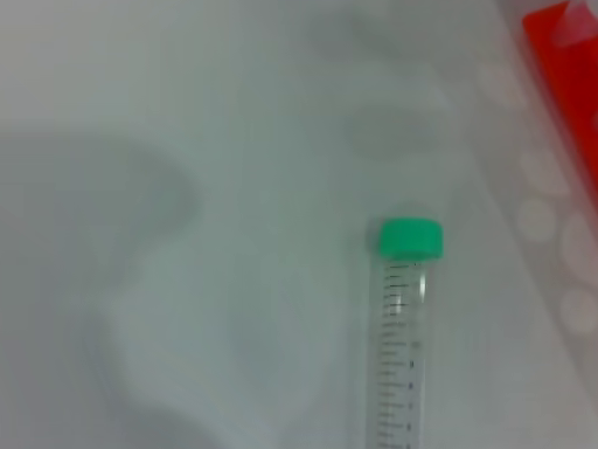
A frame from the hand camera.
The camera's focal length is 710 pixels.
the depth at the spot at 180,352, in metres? The spot at 180,352 sits about 0.219 m away.
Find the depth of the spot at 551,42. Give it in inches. It's roughly 10.9 in from the lens.
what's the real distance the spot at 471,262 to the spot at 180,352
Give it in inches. My estimate is 4.3 in.
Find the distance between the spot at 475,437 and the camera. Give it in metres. Roughly 0.243 m from the viewpoint.
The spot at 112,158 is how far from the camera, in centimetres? Roughly 22.7 cm.
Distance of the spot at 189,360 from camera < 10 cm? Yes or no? no
